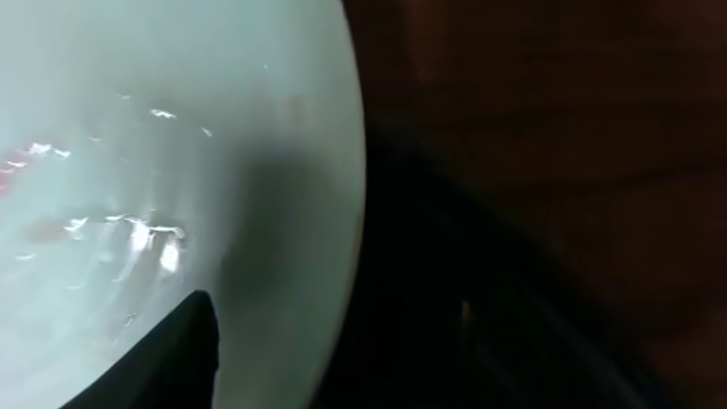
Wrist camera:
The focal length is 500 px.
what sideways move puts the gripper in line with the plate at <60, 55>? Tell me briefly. 5.9 centimetres to the left, more or less.
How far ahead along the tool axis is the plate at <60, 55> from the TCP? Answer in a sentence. The plate at <60, 55> is 4.0 centimetres ahead.
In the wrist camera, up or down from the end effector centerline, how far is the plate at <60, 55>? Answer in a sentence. Nudge it 4.3 centimetres up.
